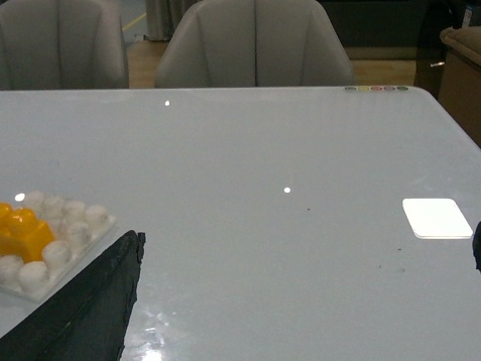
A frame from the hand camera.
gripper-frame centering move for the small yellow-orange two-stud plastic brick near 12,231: Left: 0.25 m, then down: 0.20 m
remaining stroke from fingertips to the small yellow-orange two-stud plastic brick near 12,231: 0.22 m
